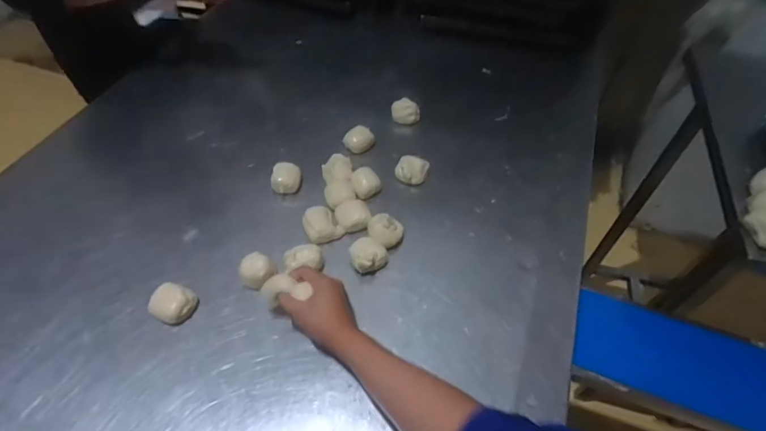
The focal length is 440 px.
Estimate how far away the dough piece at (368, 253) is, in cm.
71.7
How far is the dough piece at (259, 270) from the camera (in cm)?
69.4
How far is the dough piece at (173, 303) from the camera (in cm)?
66.0
